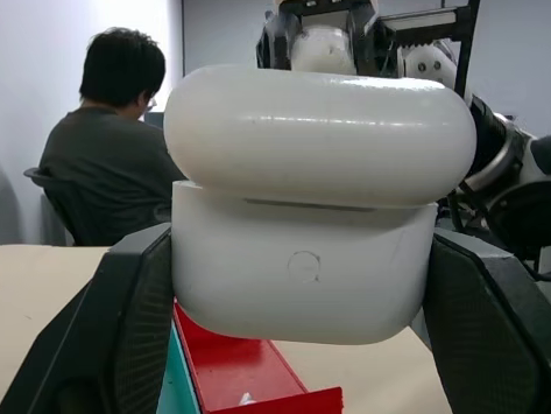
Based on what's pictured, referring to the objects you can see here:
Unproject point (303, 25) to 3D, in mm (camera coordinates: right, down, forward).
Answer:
(12, -81, 202)

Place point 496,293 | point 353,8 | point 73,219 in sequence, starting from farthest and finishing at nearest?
point 73,219, point 353,8, point 496,293

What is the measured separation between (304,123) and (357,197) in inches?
0.63

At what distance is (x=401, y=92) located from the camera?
0.079m

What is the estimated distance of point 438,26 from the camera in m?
0.218

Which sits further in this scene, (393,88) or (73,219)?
(73,219)

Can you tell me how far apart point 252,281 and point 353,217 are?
0.88 inches

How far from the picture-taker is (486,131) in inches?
13.56

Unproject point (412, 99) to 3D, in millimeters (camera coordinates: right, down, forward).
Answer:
(23, -18, 78)

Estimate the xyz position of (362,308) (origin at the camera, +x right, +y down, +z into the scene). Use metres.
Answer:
(0.016, 0.019, 0.086)

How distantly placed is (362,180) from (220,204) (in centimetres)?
2.7

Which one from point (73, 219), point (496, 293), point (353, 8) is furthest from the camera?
point (73, 219)

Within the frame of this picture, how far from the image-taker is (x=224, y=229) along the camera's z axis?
0.086 m

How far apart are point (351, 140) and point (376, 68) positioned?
0.444 feet

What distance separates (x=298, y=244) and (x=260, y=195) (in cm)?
1.2

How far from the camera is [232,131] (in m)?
0.075

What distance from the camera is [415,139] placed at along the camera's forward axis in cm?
7.5

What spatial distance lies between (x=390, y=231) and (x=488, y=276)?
19 mm

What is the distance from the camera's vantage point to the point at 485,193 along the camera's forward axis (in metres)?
0.362

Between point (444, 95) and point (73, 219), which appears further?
point (73, 219)

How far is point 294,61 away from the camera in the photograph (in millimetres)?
189

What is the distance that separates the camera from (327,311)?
86mm

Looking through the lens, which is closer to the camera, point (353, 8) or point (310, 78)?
point (310, 78)
